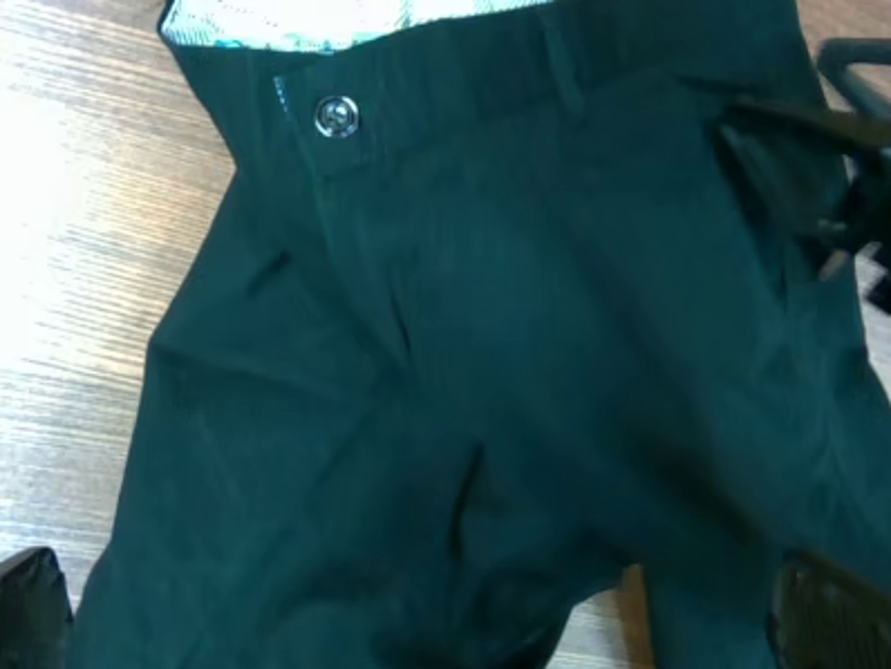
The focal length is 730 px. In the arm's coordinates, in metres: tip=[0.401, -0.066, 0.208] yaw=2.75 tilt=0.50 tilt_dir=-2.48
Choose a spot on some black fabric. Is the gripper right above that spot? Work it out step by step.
Black fabric: pixel (509, 381)
Spot straight below the gripper: (288, 395)
Offset right in the image ≈ 0.096 m
Offset up in the image ≈ 0.004 m
Image right, in the arm's axes = (cos(yaw), sin(yaw)) = (cos(2.75), sin(2.75)) = (-0.924, 0.382)
Image up, in the arm's axes = (-sin(yaw), cos(yaw)) = (-0.382, -0.924)
Move = offset right * image right + offset up * image up = 0.096 * (-0.924, 0.382) + 0.004 * (-0.382, -0.924) = (-0.090, 0.033) m
Goal = tip + move = (0.401, -0.066) + (-0.090, 0.033) = (0.311, -0.033) m
Distance to move = sqrt((-0.090)^2 + 0.033^2) = 0.096 m
Lined up (within 0.02 m)? 0.096 >= 0.02, so no
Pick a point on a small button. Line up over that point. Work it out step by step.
Small button: pixel (336, 115)
Spot straight below the gripper: (288, 395)
Offset right in the image ≈ 0.018 m
Offset up in the image ≈ 0.113 m
Image right, in the arm's axes = (cos(yaw), sin(yaw)) = (cos(2.75), sin(2.75)) = (-0.924, 0.382)
Image up, in the arm's axes = (-sin(yaw), cos(yaw)) = (-0.382, -0.924)
Move = offset right * image right + offset up * image up = 0.018 * (-0.924, 0.382) + 0.113 * (-0.382, -0.924) = (-0.060, -0.098) m
Goal = tip + move = (0.401, -0.066) + (-0.060, -0.098) = (0.341, -0.164) m
Distance to move = sqrt((-0.060)^2 + (-0.098)^2) = 0.115 m
Lined up already (within 0.02 m)? 0.115 >= 0.02, so no
